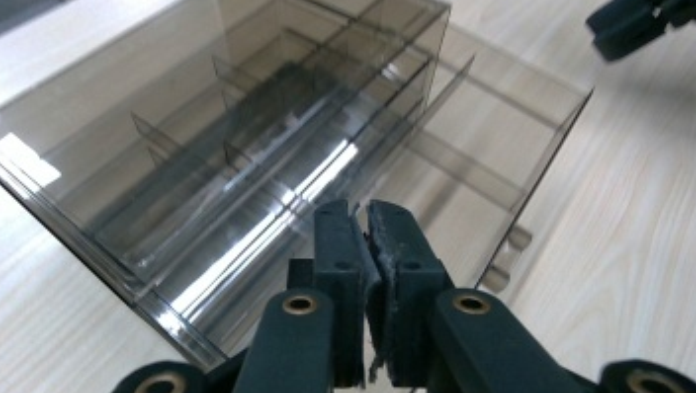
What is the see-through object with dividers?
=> It is a clear plastic organizer with an open drawer.
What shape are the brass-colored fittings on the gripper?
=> Round
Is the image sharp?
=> No, the image is somewhat soft and blurry.
how far pixel (299, 382) from the box near (204, 135)
=> 287 mm
When you look at this picture and think about how far things are from the camera, which would you say is nearer, pixel (137, 127) or the box near (204, 135)?
=> pixel (137, 127)
How far is pixel (137, 127) from pixel (161, 172)?
=> 42 mm
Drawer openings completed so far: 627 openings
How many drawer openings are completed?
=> So far, 627 drawer openings have been completed.
From the camera's point of view, is pixel (161, 172) or pixel (271, 157) farther away?
=> pixel (161, 172)
